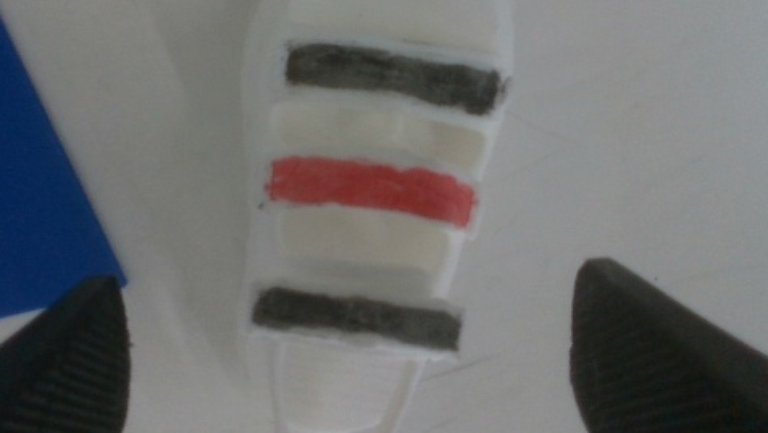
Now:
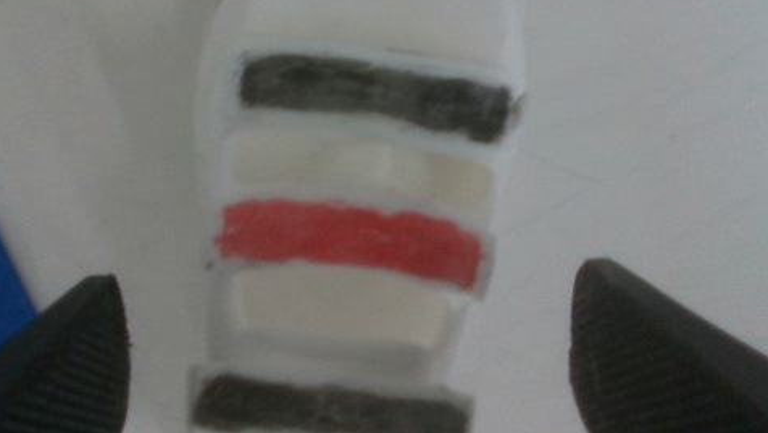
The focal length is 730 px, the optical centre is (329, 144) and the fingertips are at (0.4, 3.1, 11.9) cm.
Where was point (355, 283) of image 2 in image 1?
[376, 221]
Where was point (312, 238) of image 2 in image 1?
[342, 187]
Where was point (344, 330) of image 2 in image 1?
[367, 256]
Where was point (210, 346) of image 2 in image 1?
[262, 266]
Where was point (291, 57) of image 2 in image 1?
[326, 46]
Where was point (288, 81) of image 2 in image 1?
[323, 65]
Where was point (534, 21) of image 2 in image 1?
[524, 8]
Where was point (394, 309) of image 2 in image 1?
[405, 241]
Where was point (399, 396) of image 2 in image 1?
[409, 306]
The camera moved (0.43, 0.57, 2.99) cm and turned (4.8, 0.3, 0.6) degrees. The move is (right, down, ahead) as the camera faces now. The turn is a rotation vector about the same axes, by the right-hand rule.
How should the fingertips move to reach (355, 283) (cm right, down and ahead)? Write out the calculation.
In image 1: (376, 221)
Lens distortion: small
Without the rotation = (376, 221) rotated by (-4.8, -0.3, -0.6) degrees = (374, 283)
Disparity in x = 374 - 355 = 19 px
Pixels from centre = 374 - 329 = 45 px
Depth = (focal length * move right - pixels from centre * move ahead) / disparity = (730 * 0.43 - 45 * 2.99) / 19 = (313.9 - 134.55) / 19 = 179.35 / 19 = 9.4 cm
Right of the camera = (x - centre x) * depth / focal length = (355 - 329) * 9.4 / 730 = 0.3 cm
Down from the camera = (y - centre y) * depth / focal length = (283 - 144) * 9.4 / 730 = 1.8 cm
From the fingertips = (right, down, depth) - fingertips = (0.3, 1.8, 9.4) - (0.4, 3.1, 11.9) = (-0.1, -1.3, -2.5) cm
Would closing now pinch that exact spot? no
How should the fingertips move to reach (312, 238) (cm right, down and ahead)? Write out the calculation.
In image 1: (342, 187)
Lens distortion: small
Without the rotation = (342, 187) rotated by (-4.8, -0.3, -0.6) degrees = (339, 249)
Disparity in x = 339 - 312 = 27 px
Pixels from centre = 339 - 329 = 10 px
Depth = (focal length * move right - pixels from centre * move ahead) / disparity = (730 * 0.43 - 10 * 2.99) / 27 = (313.9 - 29.9) / 27 = 284 / 27 = 10.5 cm
Right of the camera = (x - centre x) * depth / focal length = (312 - 329) * 10.5 / 730 = -0.2 cm
Down from the camera = (y - centre y) * depth / focal length = (238 - 144) * 10.5 / 730 = 1.4 cm
From the fingertips = (right, down, depth) - fingertips = (-0.2, 1.4, 10.5) - (0.4, 3.1, 11.9) = (-0.6, -1.7, -1.4) cm
Would closing now pinch that exact spot? no
